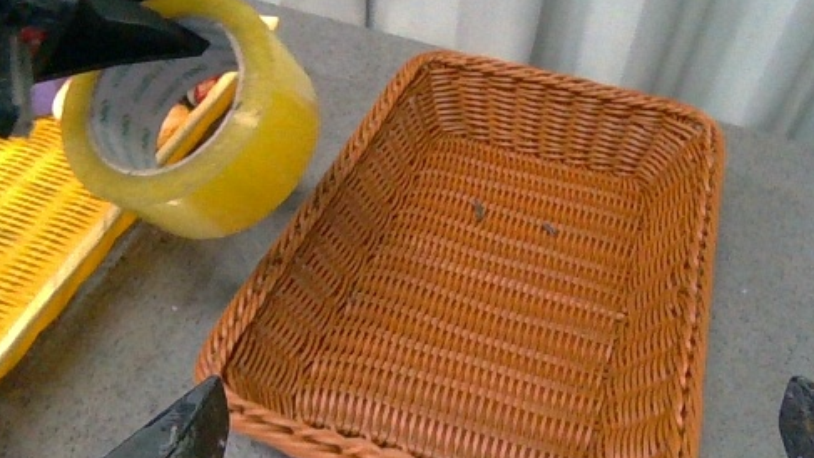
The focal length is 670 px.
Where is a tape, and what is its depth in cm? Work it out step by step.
Pixel: (238, 178)
Edge pixels: (117, 202), (274, 38)
Apparent size = sqrt((274 - 117)^2 + (202 - 38)^2) = 227 px
True size ≈ 10.0 cm
Distance = focal length * true size / apparent size = 670 * 10.0 / 227 = 29.5 cm
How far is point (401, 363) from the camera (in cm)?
39.3
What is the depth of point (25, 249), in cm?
45.3
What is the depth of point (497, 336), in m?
0.412
